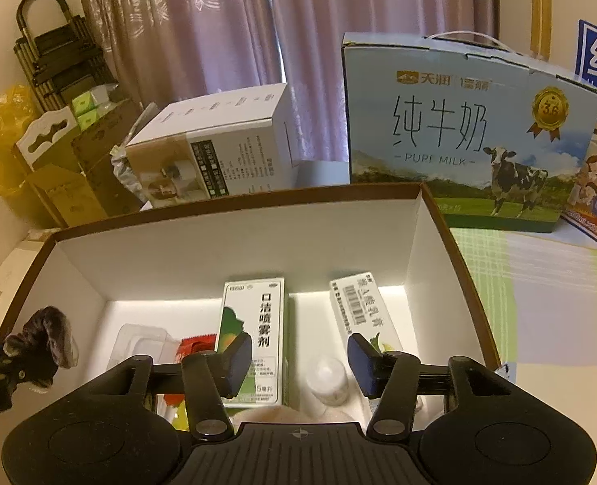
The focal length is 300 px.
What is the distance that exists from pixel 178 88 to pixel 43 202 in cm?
82.2

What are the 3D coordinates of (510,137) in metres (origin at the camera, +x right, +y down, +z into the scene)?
(0.203, -0.107, 0.228)

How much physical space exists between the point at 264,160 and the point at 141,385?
0.271 meters

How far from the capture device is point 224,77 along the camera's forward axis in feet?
3.974

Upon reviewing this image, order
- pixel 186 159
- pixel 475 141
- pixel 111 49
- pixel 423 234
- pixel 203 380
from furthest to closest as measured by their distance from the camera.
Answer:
pixel 111 49
pixel 186 159
pixel 475 141
pixel 423 234
pixel 203 380

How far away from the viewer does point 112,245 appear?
0.241 metres

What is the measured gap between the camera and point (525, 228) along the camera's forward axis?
299 mm

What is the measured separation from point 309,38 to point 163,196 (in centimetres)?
103.2

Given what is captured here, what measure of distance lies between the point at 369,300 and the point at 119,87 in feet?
4.208

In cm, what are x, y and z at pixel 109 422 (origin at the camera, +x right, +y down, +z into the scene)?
(-4.2, 3.8, 4.8)

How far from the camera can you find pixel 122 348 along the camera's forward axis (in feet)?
0.864

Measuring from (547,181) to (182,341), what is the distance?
417 mm

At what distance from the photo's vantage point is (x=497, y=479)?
0.106 feet

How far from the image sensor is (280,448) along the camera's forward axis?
49 millimetres

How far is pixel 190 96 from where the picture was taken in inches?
51.34

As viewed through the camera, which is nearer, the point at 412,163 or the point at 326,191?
the point at 326,191

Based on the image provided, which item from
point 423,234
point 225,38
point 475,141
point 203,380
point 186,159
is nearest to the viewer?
point 203,380

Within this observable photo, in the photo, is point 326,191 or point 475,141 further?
point 475,141

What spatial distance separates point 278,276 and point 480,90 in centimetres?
25.0

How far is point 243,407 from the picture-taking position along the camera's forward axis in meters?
0.186

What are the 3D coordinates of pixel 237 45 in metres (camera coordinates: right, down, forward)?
(-0.263, -0.858, 1.096)

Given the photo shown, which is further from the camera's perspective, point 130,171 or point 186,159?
point 130,171

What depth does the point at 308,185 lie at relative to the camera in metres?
0.400
